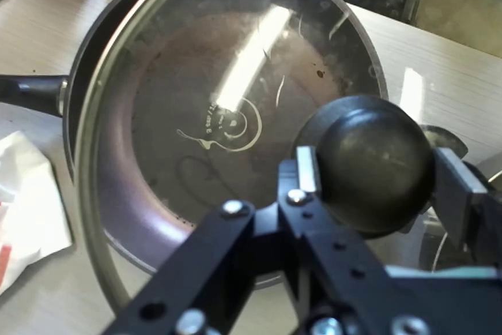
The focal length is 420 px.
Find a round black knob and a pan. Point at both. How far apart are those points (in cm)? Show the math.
Round black knob: pixel (369, 140), depth ≈ 15.6 cm
Pan: pixel (192, 152), depth ≈ 21.4 cm
Offset across the image ≈ 7.9 cm
Depth offset = 21.4 - 15.6 = 5.8 cm
Total distance = √(offset across the image² + depth offset²) = √(7.9² + 5.8²) = 9.8 cm
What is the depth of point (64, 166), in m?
0.477
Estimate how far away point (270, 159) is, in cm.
21.2
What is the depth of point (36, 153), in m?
0.461
